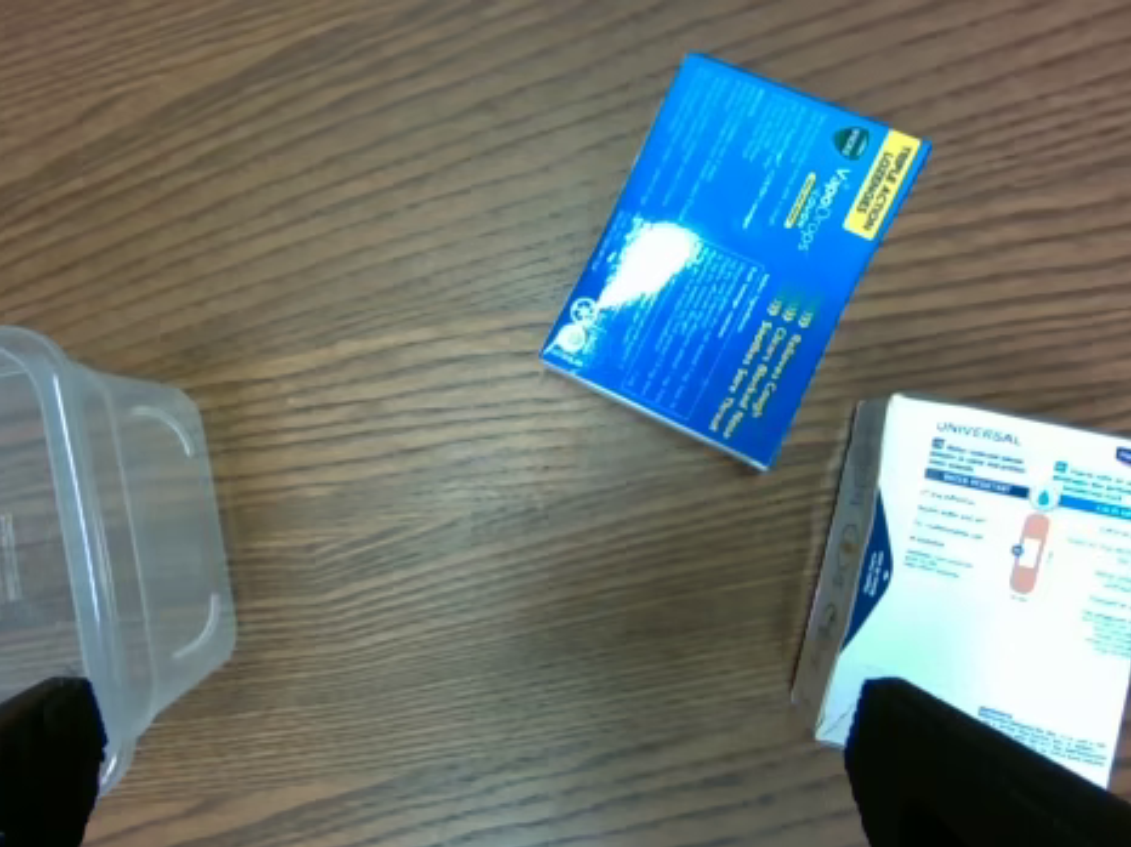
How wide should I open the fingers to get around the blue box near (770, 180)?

7.7 cm.

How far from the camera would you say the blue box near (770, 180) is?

24.7 cm.

